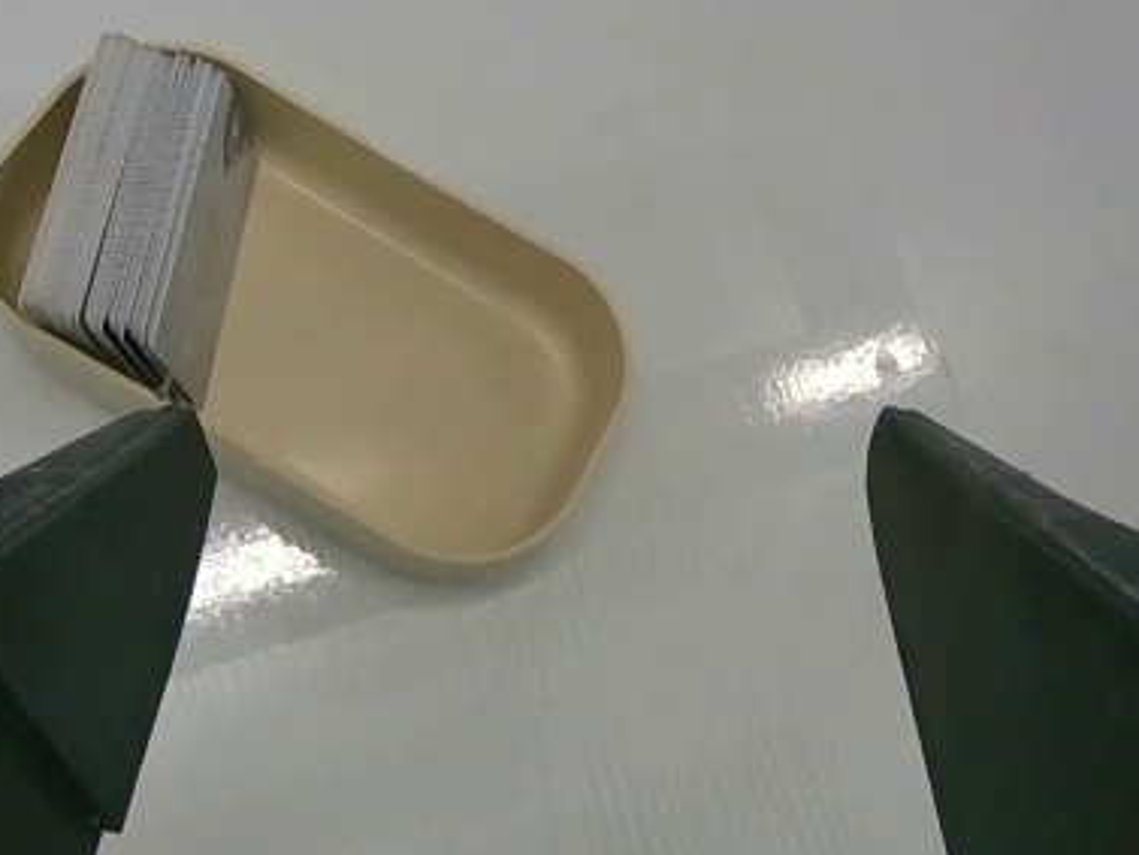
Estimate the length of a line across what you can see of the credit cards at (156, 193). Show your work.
True size ~ 9.0 cm
Opposite edges: (106, 363), (198, 56)
Size in the image = sqrt((198 - 106)**2 + (363 - 56)**2) = 320 px
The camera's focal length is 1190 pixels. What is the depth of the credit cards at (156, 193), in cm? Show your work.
Depth = focal length * true size / size in the image = 1190 * 9.0 / 320 = 33.5 cm
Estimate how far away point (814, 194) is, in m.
0.443
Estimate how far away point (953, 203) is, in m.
0.458
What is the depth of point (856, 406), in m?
0.415
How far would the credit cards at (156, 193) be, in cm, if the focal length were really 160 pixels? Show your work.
Depth = focal length * true size / size in the image = 160 * 9.0 / 320 = 4.5 cm
